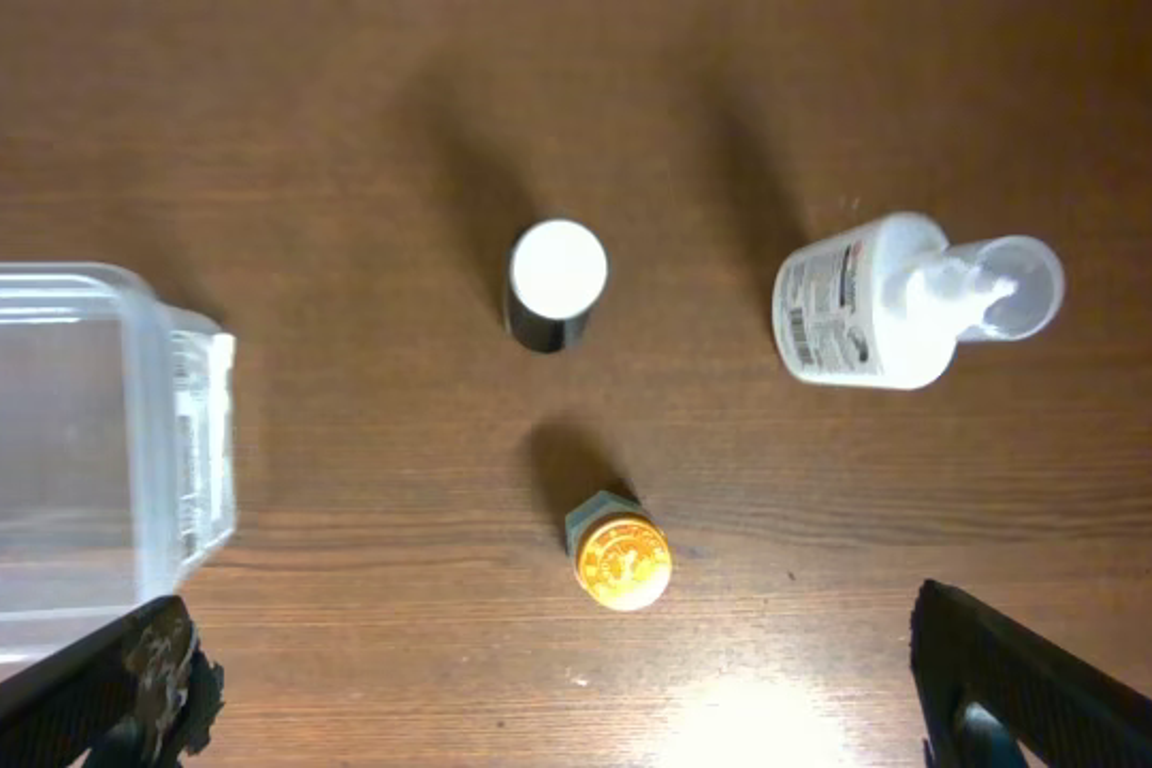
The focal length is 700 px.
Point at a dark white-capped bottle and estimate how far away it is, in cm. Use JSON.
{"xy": [553, 282], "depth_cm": 21.9}
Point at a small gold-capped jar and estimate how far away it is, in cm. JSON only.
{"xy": [617, 557], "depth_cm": 28.4}
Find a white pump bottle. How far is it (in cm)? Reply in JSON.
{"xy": [894, 310], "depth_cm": 23.5}
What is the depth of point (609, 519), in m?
0.288
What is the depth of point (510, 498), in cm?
33.3
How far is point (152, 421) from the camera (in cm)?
23.0
